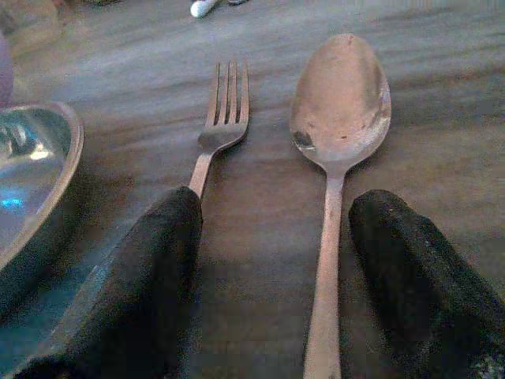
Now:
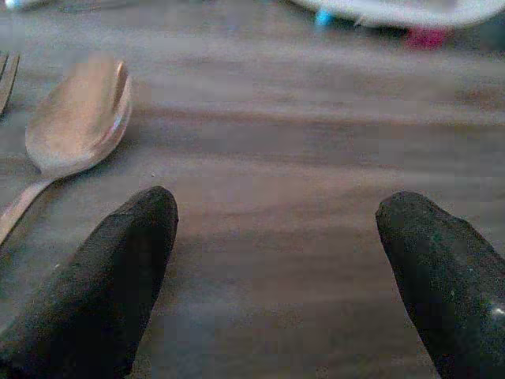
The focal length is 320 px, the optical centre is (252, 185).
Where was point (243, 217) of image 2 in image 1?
out of view
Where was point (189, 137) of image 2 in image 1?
[452, 105]
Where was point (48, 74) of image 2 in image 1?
[263, 69]
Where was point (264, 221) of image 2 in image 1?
out of view
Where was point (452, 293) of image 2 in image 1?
on the gripper
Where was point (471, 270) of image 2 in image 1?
on the gripper
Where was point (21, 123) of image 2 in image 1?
[270, 123]
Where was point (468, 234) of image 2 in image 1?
on the gripper
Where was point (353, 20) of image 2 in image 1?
out of view
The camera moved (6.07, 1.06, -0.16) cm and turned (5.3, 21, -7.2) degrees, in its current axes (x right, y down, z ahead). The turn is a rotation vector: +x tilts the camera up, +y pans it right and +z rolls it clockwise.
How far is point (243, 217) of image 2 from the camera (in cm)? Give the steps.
Same point in image 1: out of view, so can't triangulate
Depth ≈ 11.9 cm
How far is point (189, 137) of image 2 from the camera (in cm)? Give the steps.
Same point in image 1: (452, 105)
Lens distortion: small
Corrected for the turn = (452, 105) rotated by (-5.3, -21, 7.2) degrees = (318, 160)
Disparity in x = 318 - 189 = 129 px
Pixels from centre = 318 - 252 = 66 px
Depth = (focal length × move right - pixels from centre × move ahead) / disparity = (320 × 6.07 - 66 × (-0.16)) / 129 = (1942.4 - (-10.56)) / 129 = 1952.96 / 129 = 15.1 cm
